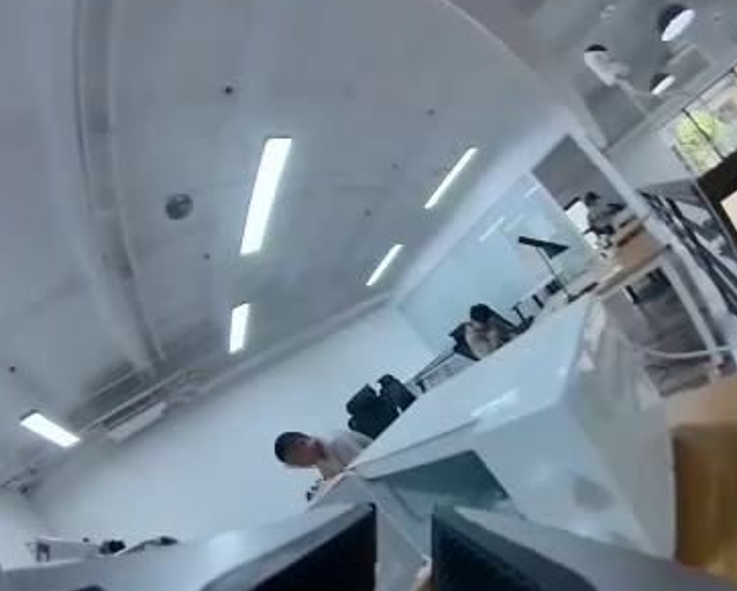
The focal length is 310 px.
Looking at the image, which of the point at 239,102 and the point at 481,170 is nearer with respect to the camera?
the point at 239,102

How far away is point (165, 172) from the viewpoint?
249.3 centimetres

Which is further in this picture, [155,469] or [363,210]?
[363,210]

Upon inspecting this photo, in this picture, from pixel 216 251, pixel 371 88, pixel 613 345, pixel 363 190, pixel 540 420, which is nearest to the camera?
pixel 540 420

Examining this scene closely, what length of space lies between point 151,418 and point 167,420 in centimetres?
29.7

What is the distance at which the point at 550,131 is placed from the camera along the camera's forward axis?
157.74 inches

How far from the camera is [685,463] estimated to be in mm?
239

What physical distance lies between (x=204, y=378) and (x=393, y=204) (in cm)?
436.2

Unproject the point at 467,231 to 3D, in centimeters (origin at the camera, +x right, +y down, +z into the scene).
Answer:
(176.6, -121.1, 551.5)

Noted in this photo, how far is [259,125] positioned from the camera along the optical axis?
279.1cm

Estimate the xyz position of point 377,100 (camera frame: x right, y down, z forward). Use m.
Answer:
(0.059, -2.247, 3.416)

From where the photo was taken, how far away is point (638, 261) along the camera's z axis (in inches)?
49.59

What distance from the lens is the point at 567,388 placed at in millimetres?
196

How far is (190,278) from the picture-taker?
3714mm

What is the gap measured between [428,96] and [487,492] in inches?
177.48

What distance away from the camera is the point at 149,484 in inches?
137.17

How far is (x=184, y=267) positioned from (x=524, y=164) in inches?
195.00
